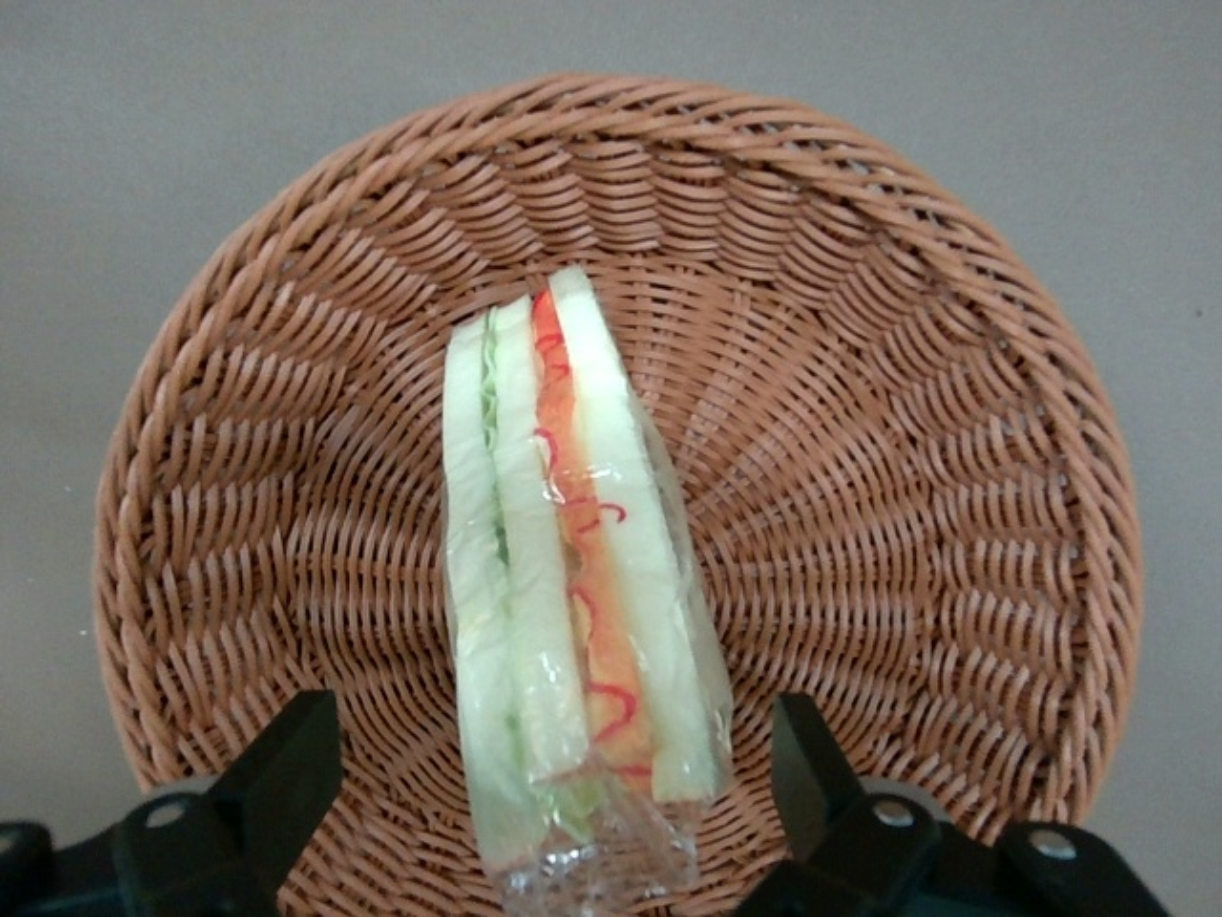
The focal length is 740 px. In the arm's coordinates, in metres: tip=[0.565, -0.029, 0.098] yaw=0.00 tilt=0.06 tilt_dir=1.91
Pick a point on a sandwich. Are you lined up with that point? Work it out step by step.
Sandwich: at (575, 593)
Where the gripper would land: (561, 705)
Error right in the image ≈ 0.005 m
Error up in the image ≈ 0.029 m
Image right, in the arm's axes = (cos(yaw), sin(yaw)) = (cos(0.00), sin(0.00)) = (1.000, 0.000)
Image up, in the arm's axes = (-sin(yaw), cos(yaw)) = (0.000, 1.000)
Move = error right × image right + error up × image up = 0.005 × (1.000, 0.000) + 0.029 × (0.000, 1.000) = (0.005, 0.029) m
New position = tip + move = (0.565, -0.029) + (0.005, 0.029) = (0.570, 0.000) m
Distance to move = √(0.005² + 0.029²) = 0.029 m
Lined up (within 0.02 m)? 0.029 ≥ 0.02, so no
